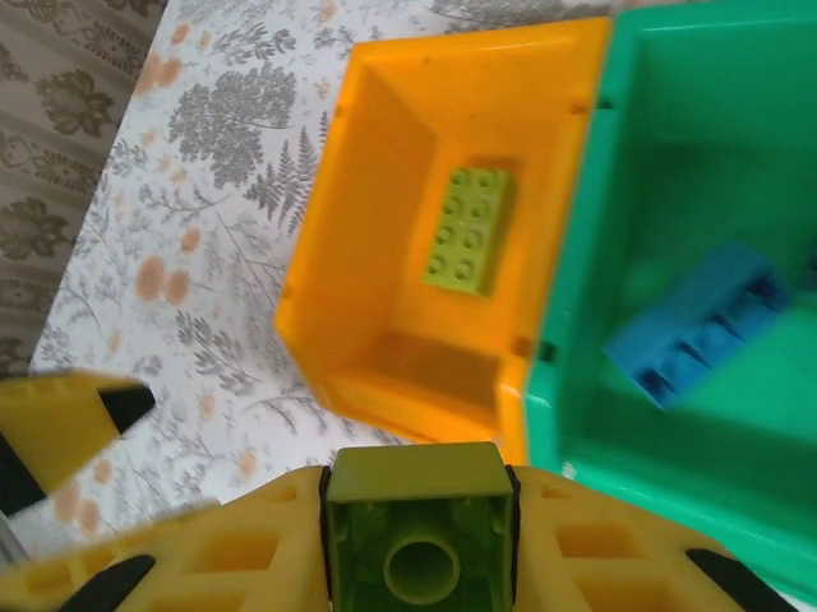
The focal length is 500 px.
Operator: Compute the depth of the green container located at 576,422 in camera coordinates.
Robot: 0.195 metres
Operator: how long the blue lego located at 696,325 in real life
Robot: 0.062 metres
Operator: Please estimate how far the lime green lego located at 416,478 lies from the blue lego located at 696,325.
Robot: 0.145 metres
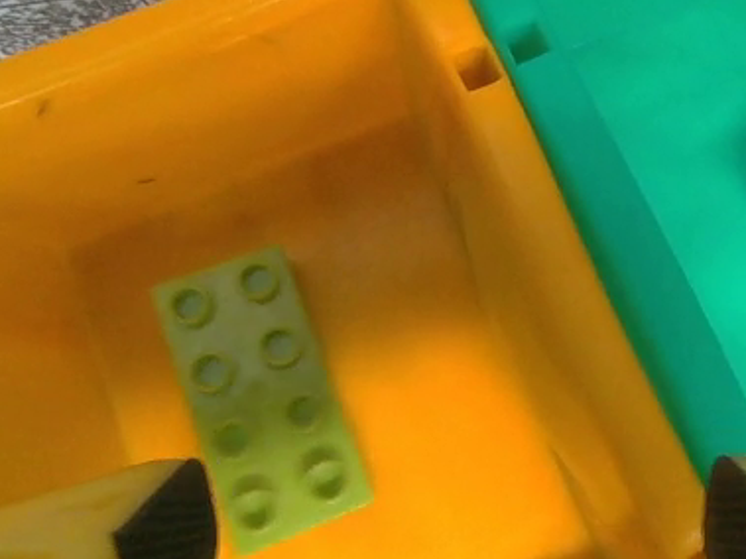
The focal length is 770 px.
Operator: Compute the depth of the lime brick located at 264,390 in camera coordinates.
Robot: 0.174 metres
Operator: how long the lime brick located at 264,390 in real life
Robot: 0.063 metres
